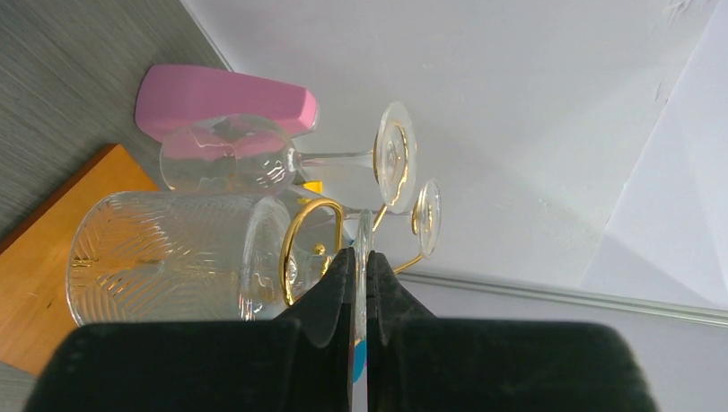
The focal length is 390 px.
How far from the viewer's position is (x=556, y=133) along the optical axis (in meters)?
0.56

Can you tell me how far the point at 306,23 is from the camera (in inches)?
19.77

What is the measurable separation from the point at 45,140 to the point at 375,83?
39.4 cm

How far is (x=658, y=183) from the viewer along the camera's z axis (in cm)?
60.7

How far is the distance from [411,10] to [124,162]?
1.197ft

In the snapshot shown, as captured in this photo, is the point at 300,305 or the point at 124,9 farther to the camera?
the point at 124,9

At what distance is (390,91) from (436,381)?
0.57m

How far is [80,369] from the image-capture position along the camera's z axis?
0.03 m

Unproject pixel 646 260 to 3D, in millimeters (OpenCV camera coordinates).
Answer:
(595, 115, 805)

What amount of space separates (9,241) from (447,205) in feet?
2.23

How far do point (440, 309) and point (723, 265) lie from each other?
0.65m

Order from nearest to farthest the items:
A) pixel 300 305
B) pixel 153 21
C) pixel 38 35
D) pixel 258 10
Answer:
pixel 300 305
pixel 38 35
pixel 153 21
pixel 258 10

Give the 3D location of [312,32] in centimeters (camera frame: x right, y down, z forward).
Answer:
(-6.7, -22.9, 51.1)

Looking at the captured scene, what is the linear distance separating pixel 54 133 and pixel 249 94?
0.19 metres

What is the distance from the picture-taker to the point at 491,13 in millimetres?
433

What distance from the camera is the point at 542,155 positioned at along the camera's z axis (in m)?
0.61

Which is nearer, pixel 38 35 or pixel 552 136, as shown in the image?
pixel 38 35

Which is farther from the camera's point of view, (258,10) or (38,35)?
(258,10)

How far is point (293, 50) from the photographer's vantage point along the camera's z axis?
0.55m

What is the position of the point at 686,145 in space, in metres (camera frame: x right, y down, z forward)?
(0.446, -0.083, 0.530)

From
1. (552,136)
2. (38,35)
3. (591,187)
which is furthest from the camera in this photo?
(591,187)

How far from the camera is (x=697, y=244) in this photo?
71.8 centimetres

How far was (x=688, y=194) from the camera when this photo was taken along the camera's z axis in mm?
612
